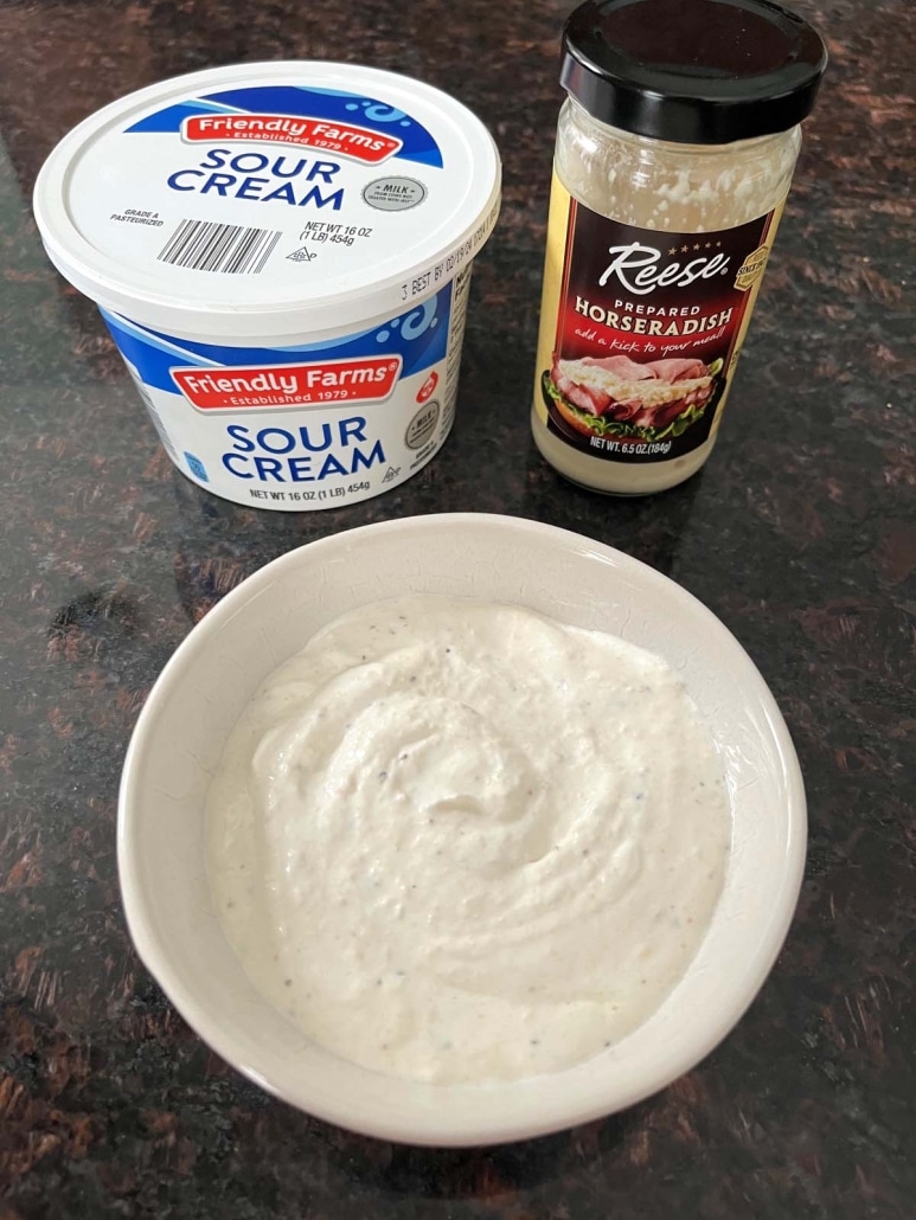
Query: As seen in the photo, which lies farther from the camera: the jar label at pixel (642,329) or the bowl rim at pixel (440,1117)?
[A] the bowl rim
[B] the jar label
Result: [B]
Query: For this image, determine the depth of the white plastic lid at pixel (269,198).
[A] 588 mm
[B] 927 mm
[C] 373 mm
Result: [C]
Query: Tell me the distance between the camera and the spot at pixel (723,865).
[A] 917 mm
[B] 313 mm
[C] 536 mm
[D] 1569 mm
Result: [B]
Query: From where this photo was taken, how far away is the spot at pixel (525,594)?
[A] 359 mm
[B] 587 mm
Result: [A]
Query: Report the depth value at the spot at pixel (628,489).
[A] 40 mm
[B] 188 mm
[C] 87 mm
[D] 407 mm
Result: [D]
